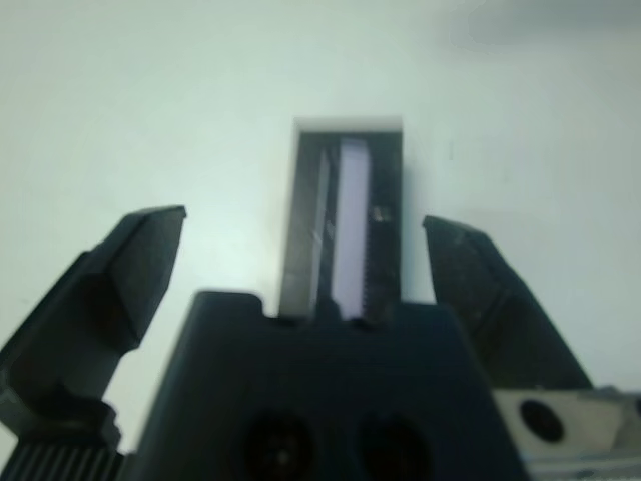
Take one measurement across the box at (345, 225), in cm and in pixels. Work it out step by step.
Real size ≈ 5.4 cm
Endpoints: (290, 225), (400, 226)
Size in the image = √((400 − 290)² + (226 − 225)²) = 110 px
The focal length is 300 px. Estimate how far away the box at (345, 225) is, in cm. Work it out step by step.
Depth = focal length × real size ÷ size in the image = 300 × 5.4 ÷ 110 = 14.7 cm
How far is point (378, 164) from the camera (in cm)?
15.2
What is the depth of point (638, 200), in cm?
14.5
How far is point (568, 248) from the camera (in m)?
0.147
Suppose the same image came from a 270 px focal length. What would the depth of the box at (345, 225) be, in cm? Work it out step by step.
Depth = focal length × real size ÷ size in the image = 270 × 5.4 ÷ 110 = 13.3 cm
